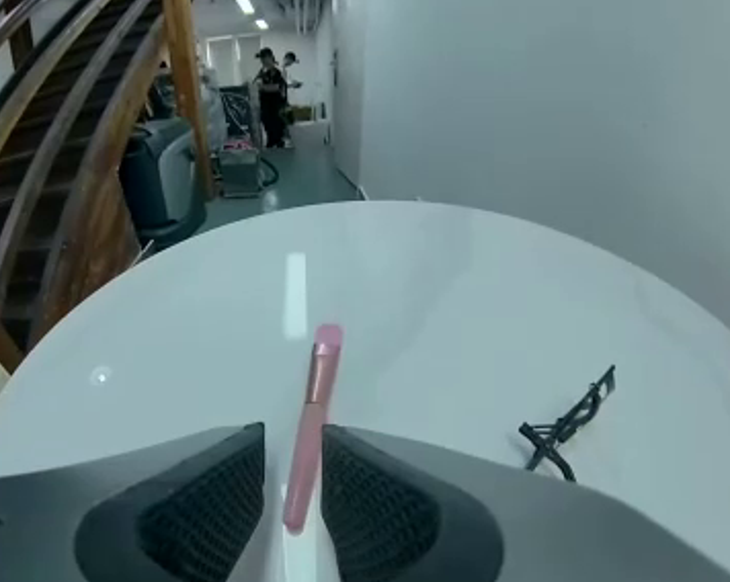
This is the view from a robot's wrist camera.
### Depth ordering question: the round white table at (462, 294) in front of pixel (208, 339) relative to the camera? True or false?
False

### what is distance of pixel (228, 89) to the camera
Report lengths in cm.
264.2

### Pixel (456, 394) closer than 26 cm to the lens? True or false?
True

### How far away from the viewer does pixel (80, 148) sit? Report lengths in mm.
912

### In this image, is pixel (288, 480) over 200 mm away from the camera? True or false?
False

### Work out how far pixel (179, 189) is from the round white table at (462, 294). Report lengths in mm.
1859

